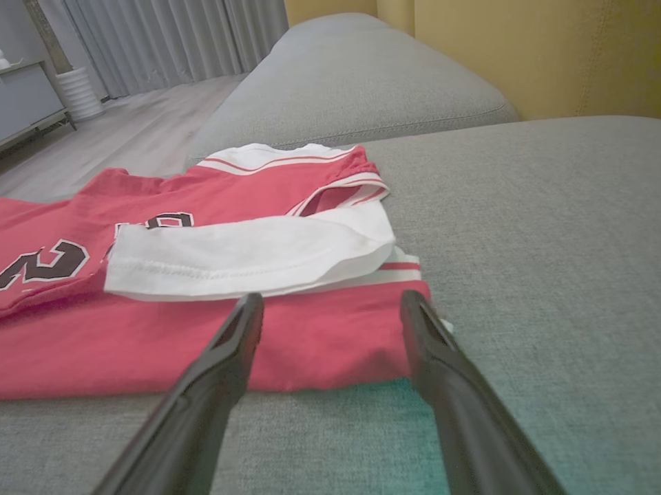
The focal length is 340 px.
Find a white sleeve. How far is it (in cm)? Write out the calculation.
Location: (273, 255)
Opposite edges: (107, 269), (394, 241)
Size in pixels = √((394 − 107)² + (269 − 241)²) = 288 px
Real size ≈ 12.9 cm
Depth = focal length × real size / size in pixels = 340 × 12.9 / 288 = 15.2 cm
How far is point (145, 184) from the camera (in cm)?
30.0
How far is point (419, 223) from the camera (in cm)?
20.9
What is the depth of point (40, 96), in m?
2.212
